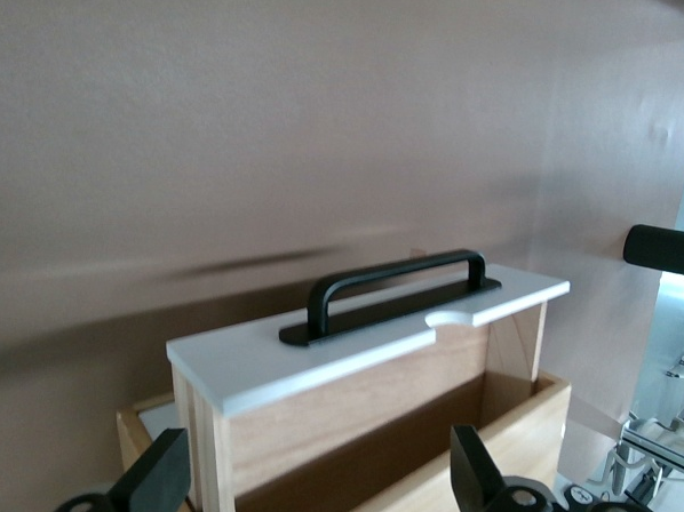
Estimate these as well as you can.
- Locate a panel and estimate the distance from the camera (cm).
= (x=358, y=337), 27 cm
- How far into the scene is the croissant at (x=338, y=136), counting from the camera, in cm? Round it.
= Croissant not found
